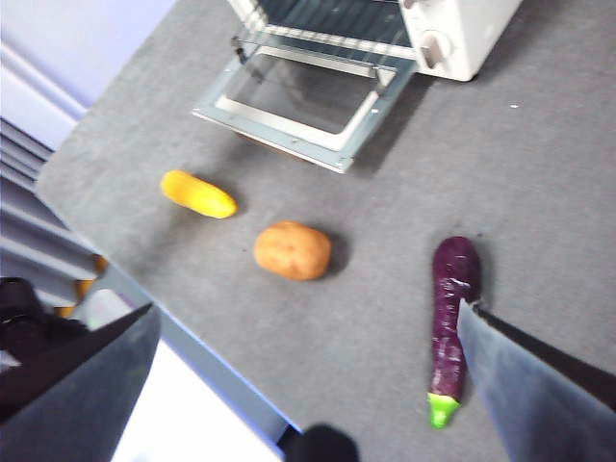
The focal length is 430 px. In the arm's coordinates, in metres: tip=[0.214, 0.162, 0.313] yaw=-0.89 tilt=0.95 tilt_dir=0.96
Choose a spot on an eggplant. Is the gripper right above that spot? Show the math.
Eggplant: at (456, 265)
Spot straight below the gripper: (434, 422)
Error right in the image ~ 0.040 m
Error up in the image ~ 0.126 m
Image right, in the arm's axes = (cos(yaw), sin(yaw)) = (cos(-0.89), sin(-0.89)) = (0.629, -0.777)
Image up, in the arm's axes = (-sin(yaw), cos(yaw)) = (0.777, 0.629)
Move = error right * image right + error up * image up = 0.040 * (0.629, -0.777) + 0.126 * (0.777, 0.629) = (0.123, 0.048) m
New position = tip + move = (0.214, 0.162) + (0.123, 0.048) = (0.337, 0.210) m
Distance to move = sqrt(0.123**2 + 0.048**2) = 0.132 m
Lined up (within 0.02 m)? 0.132 >= 0.02, so no
